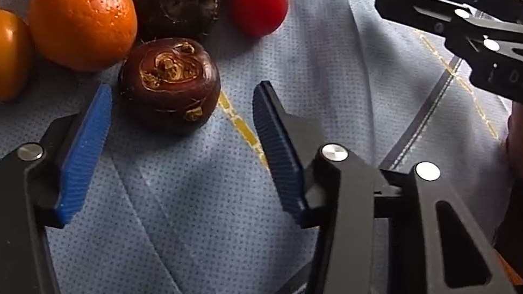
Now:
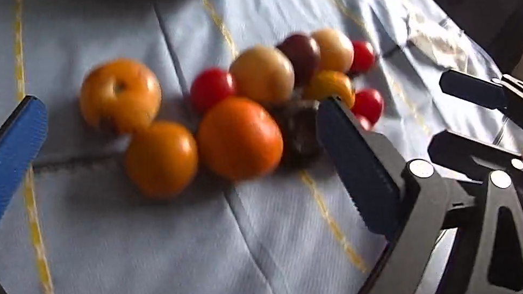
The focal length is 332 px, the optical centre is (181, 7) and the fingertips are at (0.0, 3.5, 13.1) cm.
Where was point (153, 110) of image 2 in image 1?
out of view
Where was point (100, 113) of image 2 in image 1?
out of view
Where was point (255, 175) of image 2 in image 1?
[98, 56]
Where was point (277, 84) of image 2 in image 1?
out of view
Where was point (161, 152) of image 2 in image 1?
out of view
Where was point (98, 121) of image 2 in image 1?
out of view
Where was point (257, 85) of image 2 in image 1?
out of view
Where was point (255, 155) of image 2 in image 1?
[81, 27]
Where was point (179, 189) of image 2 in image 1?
[13, 87]
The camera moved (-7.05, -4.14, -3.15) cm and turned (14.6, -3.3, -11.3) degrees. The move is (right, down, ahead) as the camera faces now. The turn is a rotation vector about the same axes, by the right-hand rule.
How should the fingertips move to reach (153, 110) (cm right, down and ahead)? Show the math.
Match in image 1: out of view, so can't triangulate
Depth by eye ≈ 16.8 cm
Right of the camera ≈ -1.5 cm
Down from the camera ≈ 5.4 cm
From the fingertips = (right, down, depth) − fingertips = (-1.5, 5.4, 16.8) − (0.0, 3.5, 13.1) = (-1.5, 1.9, 3.7) cm
Between the fingers? no
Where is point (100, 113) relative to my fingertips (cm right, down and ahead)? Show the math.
Match in image 1: out of view, so can't triangulate
Depth by eye ≈ 15.9 cm
Right of the camera ≈ -4.1 cm
Down from the camera ≈ 5.4 cm
From the fingertips = (right, down, depth) − fingertips = (-4.1, 5.4, 15.9) − (0.0, 3.5, 13.1) = (-4.1, 1.9, 2.8) cm
Between the fingers? no
